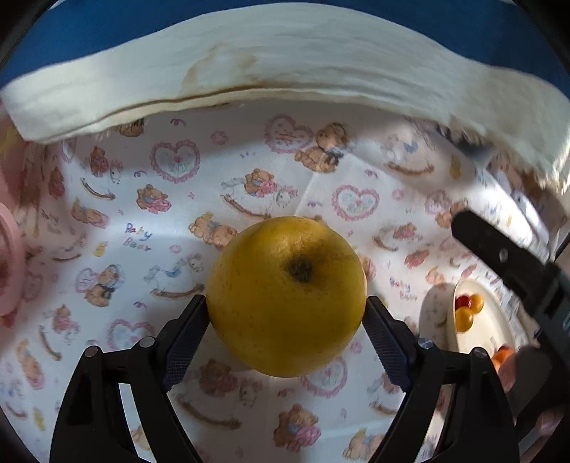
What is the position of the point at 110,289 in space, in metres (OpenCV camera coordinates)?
(-0.127, 0.038, 0.120)

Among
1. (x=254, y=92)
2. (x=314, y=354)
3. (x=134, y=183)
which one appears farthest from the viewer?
(x=134, y=183)

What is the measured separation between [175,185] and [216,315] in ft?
0.32

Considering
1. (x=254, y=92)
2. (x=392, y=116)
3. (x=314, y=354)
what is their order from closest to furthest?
(x=254, y=92) → (x=314, y=354) → (x=392, y=116)

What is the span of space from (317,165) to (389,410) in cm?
18.8

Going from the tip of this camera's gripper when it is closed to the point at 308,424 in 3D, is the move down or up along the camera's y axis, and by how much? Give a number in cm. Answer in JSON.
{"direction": "down", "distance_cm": 8.1}

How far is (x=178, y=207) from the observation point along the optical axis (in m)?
0.16

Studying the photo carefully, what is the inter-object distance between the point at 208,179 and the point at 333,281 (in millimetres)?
105

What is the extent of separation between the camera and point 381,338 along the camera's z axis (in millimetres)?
85

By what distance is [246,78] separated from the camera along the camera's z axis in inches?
2.37

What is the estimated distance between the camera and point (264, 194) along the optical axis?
0.504 ft

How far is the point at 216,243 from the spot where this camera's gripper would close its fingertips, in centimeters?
7.8

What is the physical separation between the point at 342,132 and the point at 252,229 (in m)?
0.08

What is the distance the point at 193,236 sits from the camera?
172 millimetres

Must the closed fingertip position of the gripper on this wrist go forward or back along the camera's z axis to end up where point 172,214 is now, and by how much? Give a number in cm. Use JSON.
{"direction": "forward", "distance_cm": 3.0}

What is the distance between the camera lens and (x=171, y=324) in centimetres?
8.2

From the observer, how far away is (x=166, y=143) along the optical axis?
11.6 centimetres

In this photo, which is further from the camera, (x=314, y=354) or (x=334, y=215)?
(x=334, y=215)

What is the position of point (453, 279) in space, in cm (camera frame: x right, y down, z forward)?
(23.9, 5.9, 23.6)

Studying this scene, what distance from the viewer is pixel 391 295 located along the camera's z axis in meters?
0.19

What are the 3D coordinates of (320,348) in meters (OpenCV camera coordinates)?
(0.016, 0.048, 0.085)

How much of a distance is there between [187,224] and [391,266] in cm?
20.2

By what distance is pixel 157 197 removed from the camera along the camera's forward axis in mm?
144

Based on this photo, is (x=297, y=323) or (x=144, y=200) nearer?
(x=297, y=323)

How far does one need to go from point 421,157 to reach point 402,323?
111mm

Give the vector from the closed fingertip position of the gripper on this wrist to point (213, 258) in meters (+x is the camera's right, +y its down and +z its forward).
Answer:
(-0.056, -0.019, 0.038)
